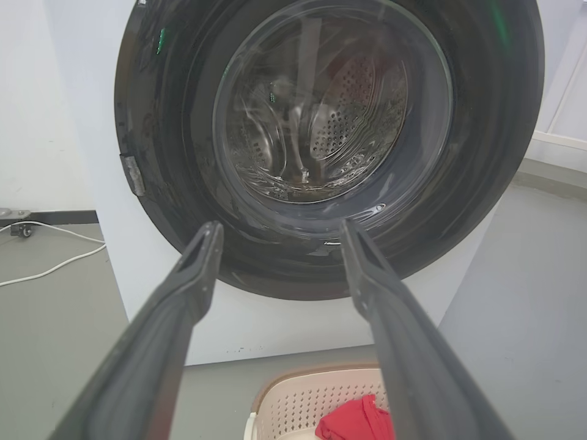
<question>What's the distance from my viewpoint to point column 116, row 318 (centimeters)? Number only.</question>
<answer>70</answer>
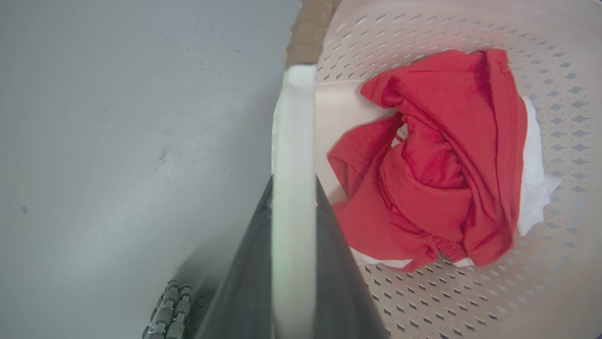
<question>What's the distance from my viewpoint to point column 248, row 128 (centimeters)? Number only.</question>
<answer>27</answer>
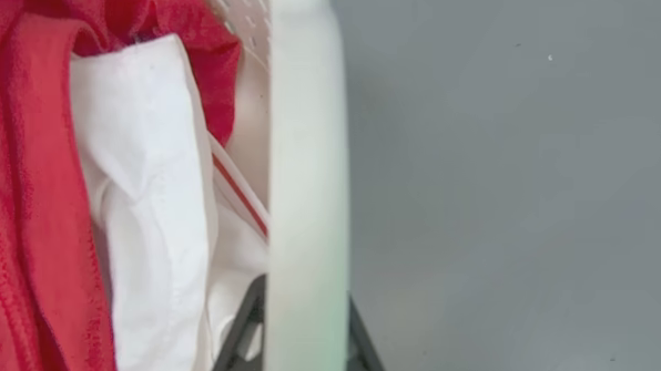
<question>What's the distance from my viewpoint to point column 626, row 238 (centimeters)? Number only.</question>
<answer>24</answer>
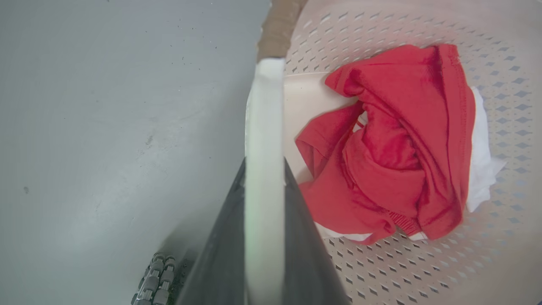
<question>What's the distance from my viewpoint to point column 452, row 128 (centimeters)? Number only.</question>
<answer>20</answer>
